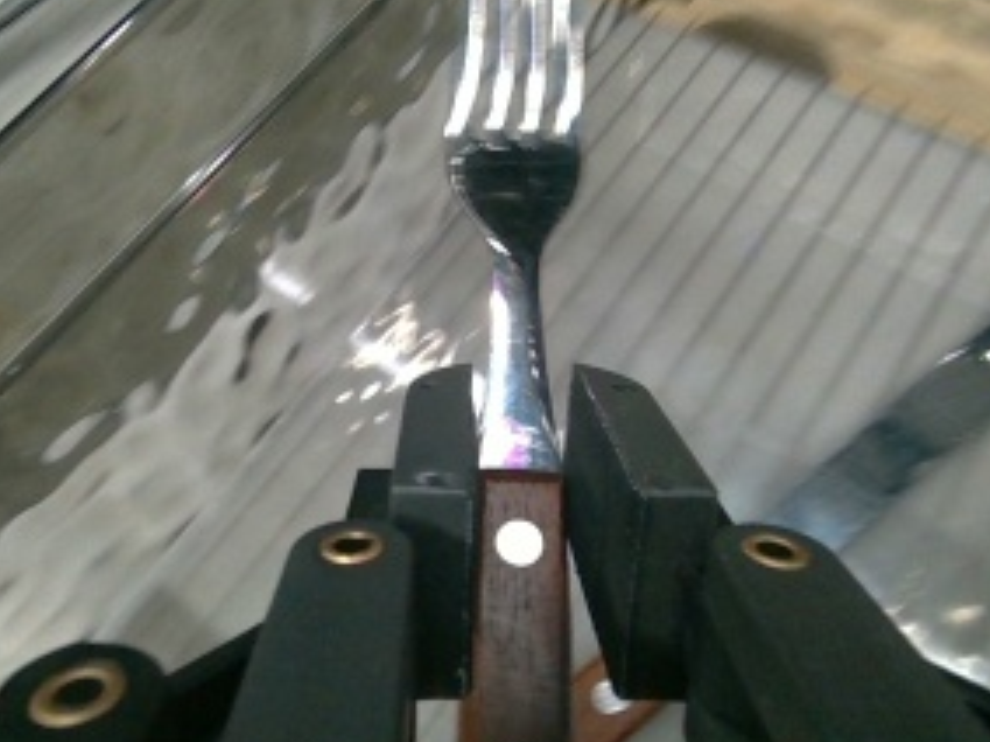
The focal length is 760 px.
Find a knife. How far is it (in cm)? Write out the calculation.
Position in the image: (942, 414)
Edge pixels: (914, 387), (962, 442)
Apparent span = √((962 - 914)² + (442 - 387)²) = 73 px
Actual span ≈ 1.5 cm
Depth = focal length · actual span / apparent span = 760 · 1.5 / 73 = 15.6 cm
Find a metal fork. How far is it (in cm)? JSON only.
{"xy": [519, 92], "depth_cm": 11.9}
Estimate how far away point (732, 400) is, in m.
0.17
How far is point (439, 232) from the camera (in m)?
0.20
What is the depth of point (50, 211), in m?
0.14
